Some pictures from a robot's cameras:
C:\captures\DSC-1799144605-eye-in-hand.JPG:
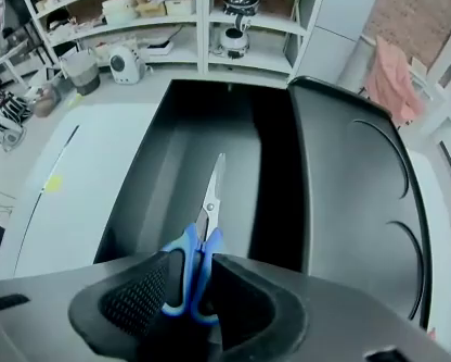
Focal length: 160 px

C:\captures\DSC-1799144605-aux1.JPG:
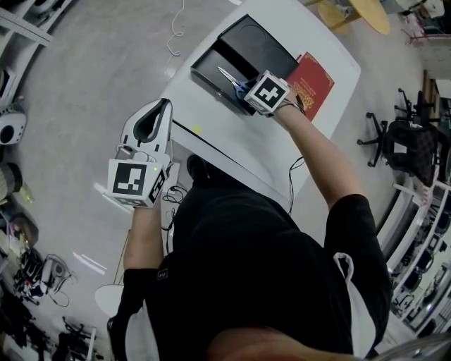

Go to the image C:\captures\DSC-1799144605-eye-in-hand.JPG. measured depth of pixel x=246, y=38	1.4 meters
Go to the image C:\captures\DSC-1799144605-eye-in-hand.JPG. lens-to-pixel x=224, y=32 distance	1.4 meters
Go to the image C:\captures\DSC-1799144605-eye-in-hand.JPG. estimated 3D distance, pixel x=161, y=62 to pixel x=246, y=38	1.0 meters
